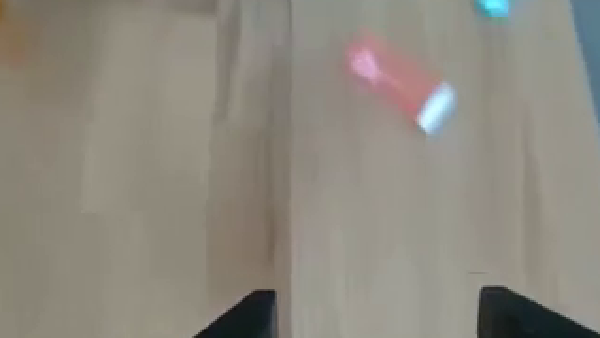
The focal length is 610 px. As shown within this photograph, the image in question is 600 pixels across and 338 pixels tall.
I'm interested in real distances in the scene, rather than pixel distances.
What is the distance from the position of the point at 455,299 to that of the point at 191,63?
0.316 meters

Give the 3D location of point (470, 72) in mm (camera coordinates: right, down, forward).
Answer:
(107, -60, 381)

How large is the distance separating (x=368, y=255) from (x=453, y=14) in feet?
0.596

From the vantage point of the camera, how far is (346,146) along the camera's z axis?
343mm

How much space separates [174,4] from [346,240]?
0.321 metres

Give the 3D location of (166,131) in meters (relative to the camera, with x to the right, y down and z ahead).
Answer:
(-0.105, -0.029, 0.491)

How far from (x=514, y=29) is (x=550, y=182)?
0.369 ft

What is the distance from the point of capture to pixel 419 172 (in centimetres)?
34.2

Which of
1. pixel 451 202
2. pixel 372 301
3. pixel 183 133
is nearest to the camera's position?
pixel 372 301

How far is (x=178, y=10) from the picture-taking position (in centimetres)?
54.5

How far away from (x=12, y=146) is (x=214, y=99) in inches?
6.18

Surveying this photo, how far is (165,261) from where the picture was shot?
1.451ft

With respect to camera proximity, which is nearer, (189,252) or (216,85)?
(189,252)

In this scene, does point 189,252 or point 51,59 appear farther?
point 51,59

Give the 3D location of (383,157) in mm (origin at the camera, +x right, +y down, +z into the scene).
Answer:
(48, -6, 343)

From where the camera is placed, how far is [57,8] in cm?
52.4

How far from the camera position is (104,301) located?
422 millimetres

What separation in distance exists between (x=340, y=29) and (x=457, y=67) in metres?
0.076

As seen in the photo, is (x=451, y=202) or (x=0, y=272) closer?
(x=451, y=202)

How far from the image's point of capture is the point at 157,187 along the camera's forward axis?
1.535 feet

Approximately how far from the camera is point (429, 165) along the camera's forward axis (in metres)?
0.345

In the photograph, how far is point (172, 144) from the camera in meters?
0.487

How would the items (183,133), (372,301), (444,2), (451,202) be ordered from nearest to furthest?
(372,301) < (451,202) < (444,2) < (183,133)
